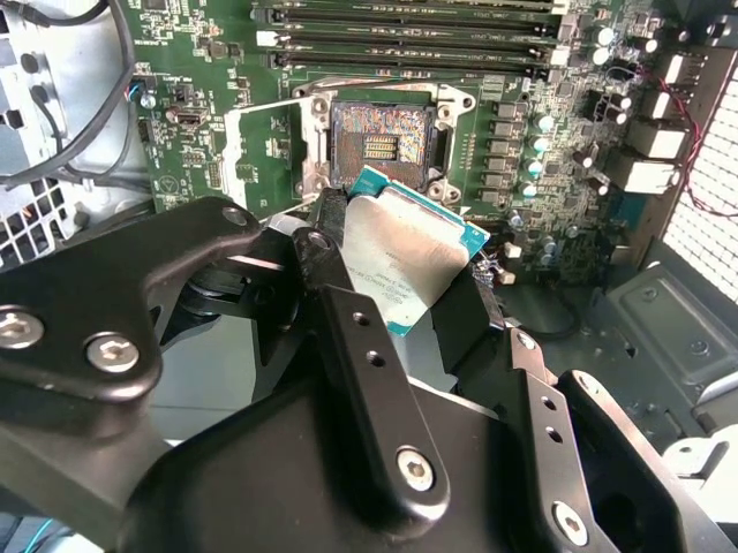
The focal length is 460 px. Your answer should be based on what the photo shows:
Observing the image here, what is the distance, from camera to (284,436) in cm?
6.7

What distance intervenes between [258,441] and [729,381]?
0.672 ft

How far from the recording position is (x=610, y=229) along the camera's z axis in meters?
0.291

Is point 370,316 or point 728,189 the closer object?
point 370,316

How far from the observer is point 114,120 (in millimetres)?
278

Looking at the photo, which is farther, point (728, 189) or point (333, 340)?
point (728, 189)

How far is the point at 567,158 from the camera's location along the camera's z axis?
273 mm

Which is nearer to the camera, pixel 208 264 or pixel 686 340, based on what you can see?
pixel 208 264

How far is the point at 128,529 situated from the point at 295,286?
6.5cm

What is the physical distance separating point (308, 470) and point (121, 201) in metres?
0.303

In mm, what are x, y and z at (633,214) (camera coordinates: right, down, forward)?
(164, -36, 279)

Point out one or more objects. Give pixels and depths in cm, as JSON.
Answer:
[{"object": "cpu cover", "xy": [276, 107], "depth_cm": 26.1}]

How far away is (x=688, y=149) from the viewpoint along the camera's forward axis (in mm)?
238

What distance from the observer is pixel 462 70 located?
24.8 centimetres

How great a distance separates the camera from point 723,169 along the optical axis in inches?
8.63

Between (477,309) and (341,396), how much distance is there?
0.218 feet

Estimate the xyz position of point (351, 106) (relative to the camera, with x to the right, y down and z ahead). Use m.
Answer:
(-0.009, -0.094, 0.256)

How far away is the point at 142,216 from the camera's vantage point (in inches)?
11.99
